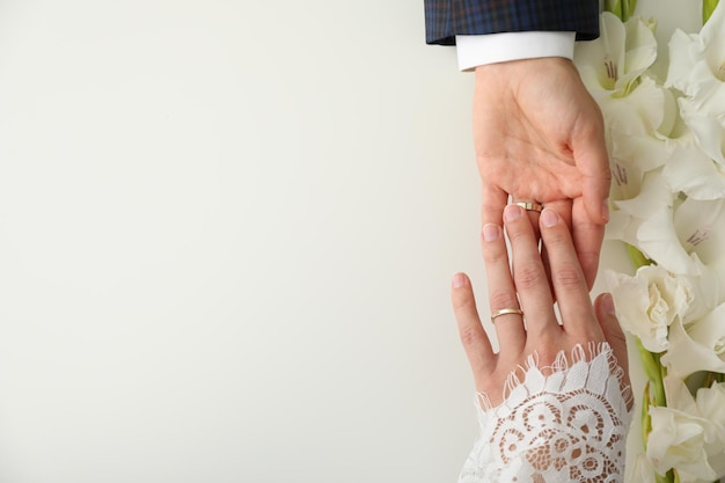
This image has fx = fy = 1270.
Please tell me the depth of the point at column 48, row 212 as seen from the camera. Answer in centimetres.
The camera is 83.5cm from the point at column 48, row 212.

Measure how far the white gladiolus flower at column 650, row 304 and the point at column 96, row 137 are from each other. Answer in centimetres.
Roughly 37.1cm in a straight line.

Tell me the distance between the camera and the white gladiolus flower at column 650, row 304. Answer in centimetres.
Its depth is about 78.6cm.

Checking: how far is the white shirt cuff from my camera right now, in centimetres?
The white shirt cuff sits about 78.6cm away.

